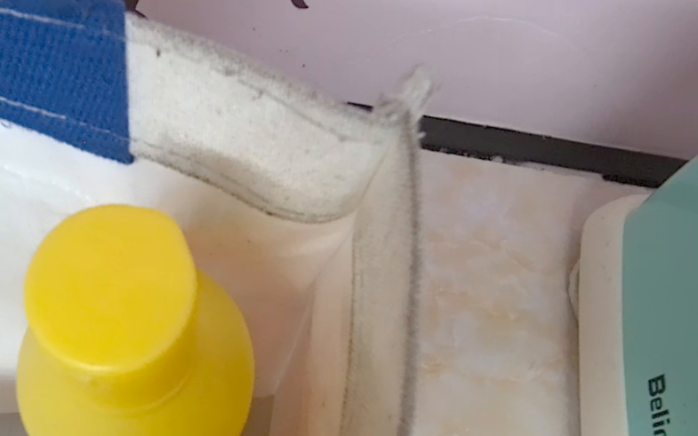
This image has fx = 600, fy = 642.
Euclidean distance the surface at 156,72 to the surface at 188,170	2.2cm.
depth diff the surface at 605,103 - the surface at 628,291	12.3cm.
the surface at 36,303 distance from the surface at 628,291	33.1cm.
d(the surface at 689,237, the surface at 608,119)	17.8cm.
